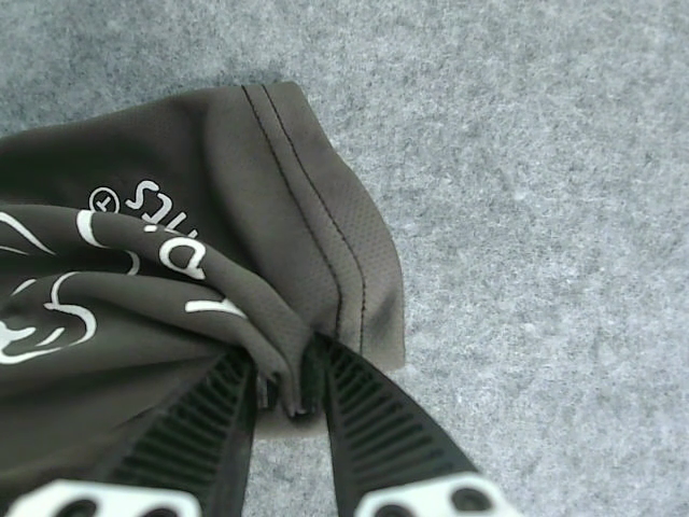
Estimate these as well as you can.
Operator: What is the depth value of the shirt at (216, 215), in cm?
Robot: 15.2 cm
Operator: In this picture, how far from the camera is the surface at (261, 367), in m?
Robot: 0.119 m
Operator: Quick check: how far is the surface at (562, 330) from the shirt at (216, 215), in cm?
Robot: 13.2 cm
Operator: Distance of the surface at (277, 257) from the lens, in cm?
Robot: 14.1 cm
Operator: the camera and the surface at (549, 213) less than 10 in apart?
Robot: yes
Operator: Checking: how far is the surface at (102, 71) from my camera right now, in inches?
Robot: 7.3 in
